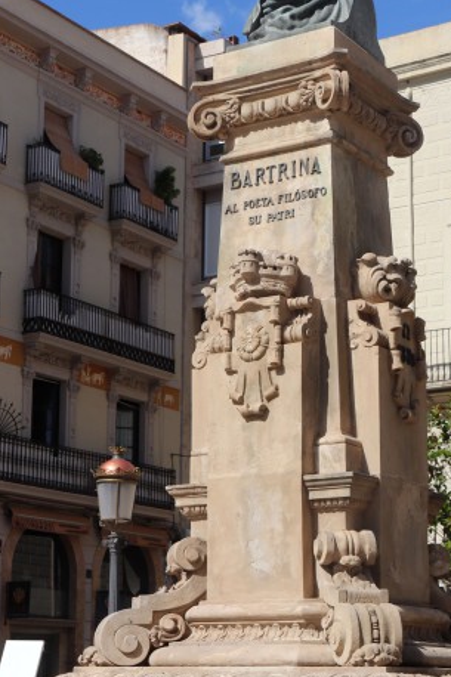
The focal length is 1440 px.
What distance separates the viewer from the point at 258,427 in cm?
882

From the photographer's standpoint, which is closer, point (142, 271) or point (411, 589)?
point (411, 589)

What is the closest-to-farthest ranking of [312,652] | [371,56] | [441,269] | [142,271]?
[312,652]
[371,56]
[441,269]
[142,271]

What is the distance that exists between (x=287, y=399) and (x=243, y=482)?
1.92ft

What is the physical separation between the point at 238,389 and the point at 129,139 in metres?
29.0

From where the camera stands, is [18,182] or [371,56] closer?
[371,56]

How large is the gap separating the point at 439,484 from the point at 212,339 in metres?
12.7

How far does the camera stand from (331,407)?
876 cm

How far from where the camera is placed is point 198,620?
870 centimetres

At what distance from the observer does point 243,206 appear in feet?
31.0

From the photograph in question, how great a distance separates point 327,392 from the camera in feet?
28.9

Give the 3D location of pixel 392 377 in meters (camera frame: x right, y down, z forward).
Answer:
(1.04, 0.24, 8.94)

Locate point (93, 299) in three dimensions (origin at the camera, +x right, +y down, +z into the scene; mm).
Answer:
(-3186, -949, 35014)

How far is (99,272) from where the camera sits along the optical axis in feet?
116

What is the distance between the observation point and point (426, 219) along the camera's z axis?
2950 cm

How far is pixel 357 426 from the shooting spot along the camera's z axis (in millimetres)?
8805

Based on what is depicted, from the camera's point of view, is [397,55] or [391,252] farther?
[397,55]

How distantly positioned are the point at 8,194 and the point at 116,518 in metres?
17.5

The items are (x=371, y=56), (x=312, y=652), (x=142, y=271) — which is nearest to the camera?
(x=312, y=652)

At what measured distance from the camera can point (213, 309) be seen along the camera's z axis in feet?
30.3

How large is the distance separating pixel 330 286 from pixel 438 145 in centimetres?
2152

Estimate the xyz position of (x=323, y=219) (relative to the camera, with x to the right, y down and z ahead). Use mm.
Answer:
(612, -747, 9033)

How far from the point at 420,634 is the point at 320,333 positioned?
6.29 feet
